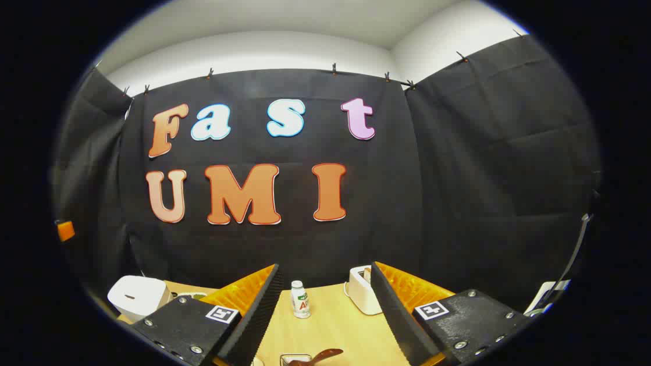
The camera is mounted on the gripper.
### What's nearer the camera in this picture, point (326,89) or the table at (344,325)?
The table at (344,325).

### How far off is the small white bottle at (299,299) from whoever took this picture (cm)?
Approximately 48.5 cm.

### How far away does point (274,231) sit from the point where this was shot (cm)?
Approximately 83.1 cm.

